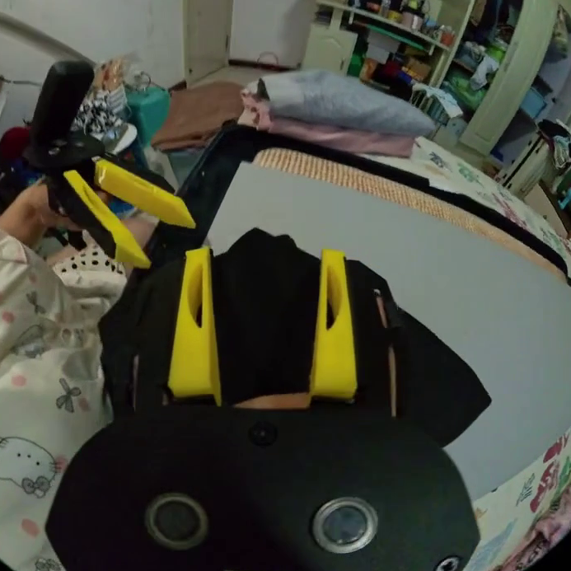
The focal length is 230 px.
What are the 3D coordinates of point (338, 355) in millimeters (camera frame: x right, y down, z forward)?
(17, 23, 73)

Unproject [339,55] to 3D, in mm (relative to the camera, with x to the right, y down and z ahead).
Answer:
(777, -2888, 2014)

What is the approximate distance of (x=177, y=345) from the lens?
71 mm

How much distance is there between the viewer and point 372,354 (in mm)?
74

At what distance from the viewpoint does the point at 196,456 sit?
0.04 metres

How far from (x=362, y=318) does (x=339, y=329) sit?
0.037 feet

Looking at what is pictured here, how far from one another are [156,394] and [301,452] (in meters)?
0.04

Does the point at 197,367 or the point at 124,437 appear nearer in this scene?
the point at 124,437

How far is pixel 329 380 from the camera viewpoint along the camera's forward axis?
0.07 metres

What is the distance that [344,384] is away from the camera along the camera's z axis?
6.6cm

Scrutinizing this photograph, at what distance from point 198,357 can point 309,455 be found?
43 mm

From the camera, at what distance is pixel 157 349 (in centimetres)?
6.9

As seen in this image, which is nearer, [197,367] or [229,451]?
[229,451]

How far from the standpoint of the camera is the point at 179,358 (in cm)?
6.8

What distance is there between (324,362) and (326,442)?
0.03 m

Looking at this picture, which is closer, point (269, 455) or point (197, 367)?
point (269, 455)

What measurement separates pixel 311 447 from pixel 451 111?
10.374ft

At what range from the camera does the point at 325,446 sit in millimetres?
47

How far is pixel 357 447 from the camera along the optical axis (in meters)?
0.05

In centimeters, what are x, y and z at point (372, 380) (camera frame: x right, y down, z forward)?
(2.7, 2.9, 6.7)

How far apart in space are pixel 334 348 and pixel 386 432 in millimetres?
31
